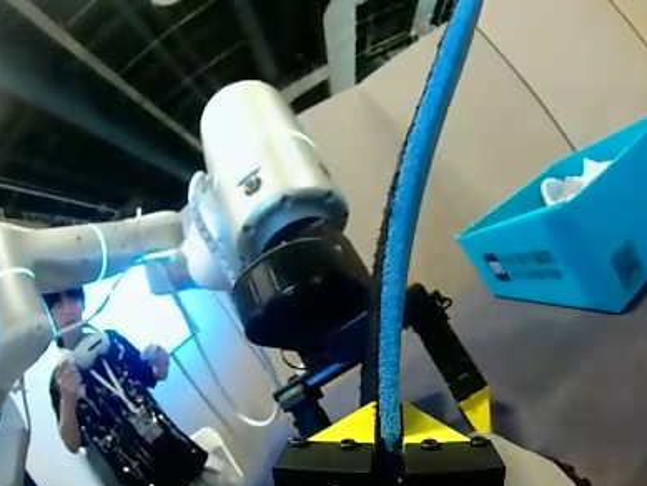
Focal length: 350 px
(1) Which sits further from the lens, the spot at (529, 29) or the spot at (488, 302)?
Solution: The spot at (529, 29)
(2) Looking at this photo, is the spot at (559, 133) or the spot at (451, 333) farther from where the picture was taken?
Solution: The spot at (559, 133)
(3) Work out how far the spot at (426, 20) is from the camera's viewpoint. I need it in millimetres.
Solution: 4990 mm
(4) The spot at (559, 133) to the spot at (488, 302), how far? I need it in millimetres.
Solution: 1612 mm
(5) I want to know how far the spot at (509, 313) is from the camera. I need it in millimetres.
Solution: 496 mm
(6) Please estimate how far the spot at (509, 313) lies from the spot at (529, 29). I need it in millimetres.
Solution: 1913 mm
